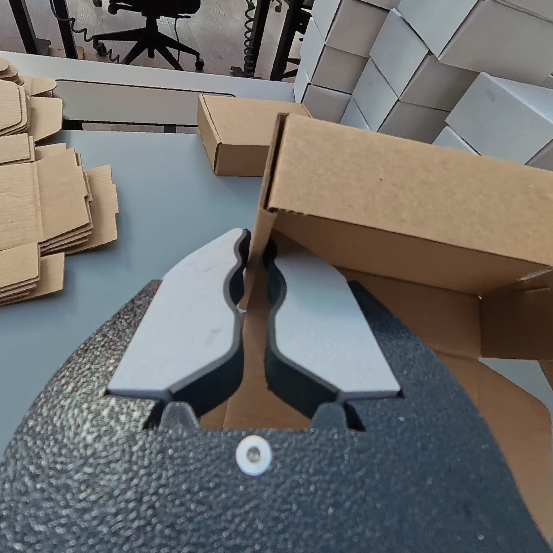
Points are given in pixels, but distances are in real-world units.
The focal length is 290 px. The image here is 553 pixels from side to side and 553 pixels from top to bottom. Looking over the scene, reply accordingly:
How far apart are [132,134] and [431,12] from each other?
35.1cm

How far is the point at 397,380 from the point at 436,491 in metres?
0.022

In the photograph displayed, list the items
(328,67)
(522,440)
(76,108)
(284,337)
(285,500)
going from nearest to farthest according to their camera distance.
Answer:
(285,500) → (284,337) → (522,440) → (76,108) → (328,67)

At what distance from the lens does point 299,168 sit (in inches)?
3.35

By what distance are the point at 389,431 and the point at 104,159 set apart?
361mm

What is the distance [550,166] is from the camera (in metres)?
0.281

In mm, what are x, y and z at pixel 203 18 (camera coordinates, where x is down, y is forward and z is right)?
(-2352, 2425, -665)

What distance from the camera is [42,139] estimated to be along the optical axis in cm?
27.9

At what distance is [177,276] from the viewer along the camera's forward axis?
3.68 inches

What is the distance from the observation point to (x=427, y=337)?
0.616 ft

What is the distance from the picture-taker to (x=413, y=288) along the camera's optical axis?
193 mm

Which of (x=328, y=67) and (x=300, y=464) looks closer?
(x=300, y=464)

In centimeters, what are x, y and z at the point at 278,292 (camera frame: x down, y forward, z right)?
(0.5, 9.9, 0.0)

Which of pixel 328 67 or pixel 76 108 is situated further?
pixel 328 67

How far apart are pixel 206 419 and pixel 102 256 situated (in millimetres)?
161

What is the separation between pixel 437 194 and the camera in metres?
0.089

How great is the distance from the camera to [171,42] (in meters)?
1.633

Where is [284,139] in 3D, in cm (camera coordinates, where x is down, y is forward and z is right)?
(-4.3, 8.9, 0.2)

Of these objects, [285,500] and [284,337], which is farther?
[284,337]

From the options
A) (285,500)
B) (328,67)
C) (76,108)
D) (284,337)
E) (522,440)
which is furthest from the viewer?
(328,67)

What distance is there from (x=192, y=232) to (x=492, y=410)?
262 millimetres

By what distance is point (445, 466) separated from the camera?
56 mm

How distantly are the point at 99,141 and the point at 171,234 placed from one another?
15.9 cm
